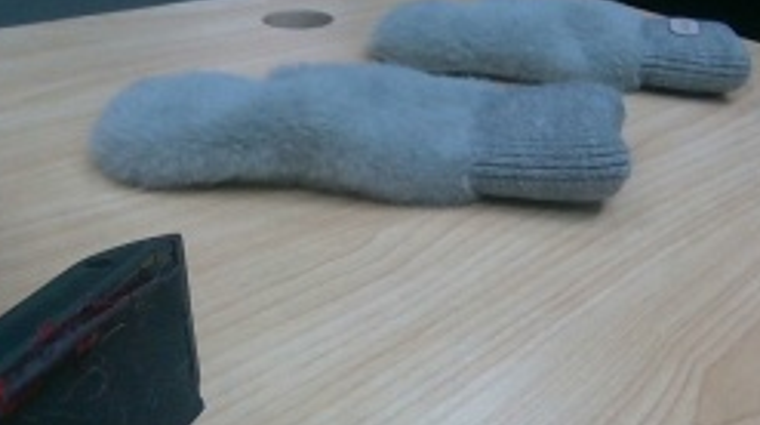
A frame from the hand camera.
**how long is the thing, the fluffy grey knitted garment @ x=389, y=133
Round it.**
21 cm

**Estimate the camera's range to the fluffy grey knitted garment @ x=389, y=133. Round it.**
26 cm

